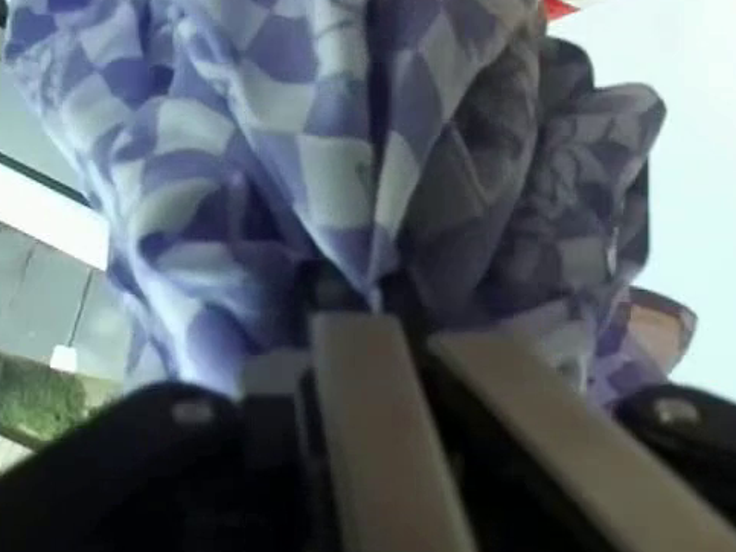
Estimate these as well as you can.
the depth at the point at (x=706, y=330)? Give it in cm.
92.1 centimetres
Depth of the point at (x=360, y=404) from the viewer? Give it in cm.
11.8 centimetres
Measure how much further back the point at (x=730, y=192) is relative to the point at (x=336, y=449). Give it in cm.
72.1 centimetres
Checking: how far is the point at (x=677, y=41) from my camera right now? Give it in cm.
75.0 centimetres
